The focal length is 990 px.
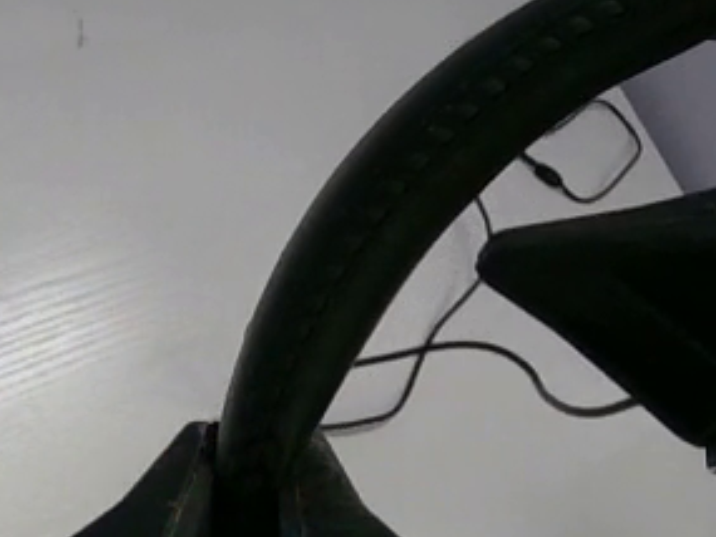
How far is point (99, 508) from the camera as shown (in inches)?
16.84

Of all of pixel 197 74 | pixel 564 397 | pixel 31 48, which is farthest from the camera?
pixel 564 397

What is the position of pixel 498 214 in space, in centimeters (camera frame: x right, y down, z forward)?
(9.3, -3.5, 67.0)

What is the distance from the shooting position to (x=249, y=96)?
1.916 ft

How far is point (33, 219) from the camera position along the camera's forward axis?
46.9 cm

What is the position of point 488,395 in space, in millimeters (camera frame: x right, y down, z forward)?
(78, 77, 595)

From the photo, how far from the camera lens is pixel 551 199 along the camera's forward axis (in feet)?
2.330

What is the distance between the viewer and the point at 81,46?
53.0 cm

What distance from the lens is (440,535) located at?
531mm

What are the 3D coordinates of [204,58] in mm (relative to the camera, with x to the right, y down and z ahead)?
(-90, -122, 577)

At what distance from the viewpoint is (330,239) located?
113mm

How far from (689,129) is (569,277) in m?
0.576

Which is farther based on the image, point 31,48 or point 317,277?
point 31,48

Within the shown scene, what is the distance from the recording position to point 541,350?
2.093ft

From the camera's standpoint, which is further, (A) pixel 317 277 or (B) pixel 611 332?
(B) pixel 611 332

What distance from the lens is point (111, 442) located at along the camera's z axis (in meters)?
0.444

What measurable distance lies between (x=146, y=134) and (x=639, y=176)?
1.383 feet

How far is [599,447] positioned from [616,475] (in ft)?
0.068

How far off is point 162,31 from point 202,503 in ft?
1.634

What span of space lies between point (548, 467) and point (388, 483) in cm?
12.4

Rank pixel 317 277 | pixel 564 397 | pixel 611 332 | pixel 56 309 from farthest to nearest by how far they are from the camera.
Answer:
pixel 564 397, pixel 56 309, pixel 611 332, pixel 317 277

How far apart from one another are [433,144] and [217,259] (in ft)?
1.370
